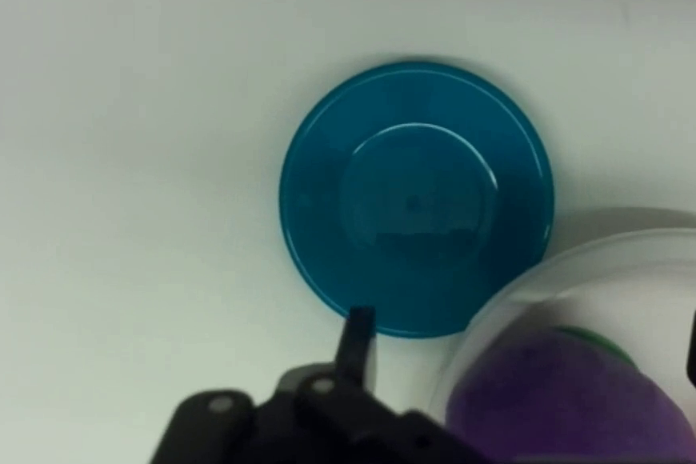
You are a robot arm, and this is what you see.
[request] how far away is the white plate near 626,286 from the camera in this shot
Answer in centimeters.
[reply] 21.6 centimeters
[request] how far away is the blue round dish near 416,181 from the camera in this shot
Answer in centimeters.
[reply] 21.7 centimeters
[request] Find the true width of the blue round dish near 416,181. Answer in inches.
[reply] 3.9 inches
